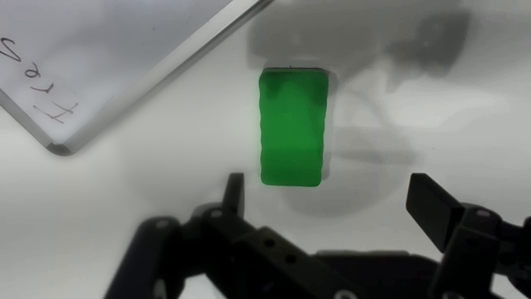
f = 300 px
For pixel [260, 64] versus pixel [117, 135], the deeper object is pixel [117, 135].
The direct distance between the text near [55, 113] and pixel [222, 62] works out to 16.5 centimeters.
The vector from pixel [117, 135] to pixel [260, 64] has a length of 15.6 centimeters.
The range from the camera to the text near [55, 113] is 28.2 centimeters.
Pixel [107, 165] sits 31.2 centimeters from the camera.
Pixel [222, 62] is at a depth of 25.8 centimeters.
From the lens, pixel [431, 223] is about 13.7 centimeters away.
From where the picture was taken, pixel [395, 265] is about 9.1 centimeters away.
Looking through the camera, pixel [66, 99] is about 27.6 centimeters away.
